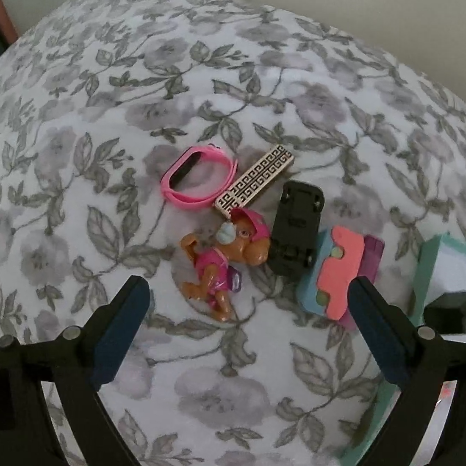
Operator: For the part of the floral cover at (39, 205) to be kept by the crop, which half of the frame should be trimmed off, left or right?
Robot: Right.
Operator: When the floral cover at (39, 205) is dragged toward the photo's centre, which side of it leads, right or left?
Robot: Right.
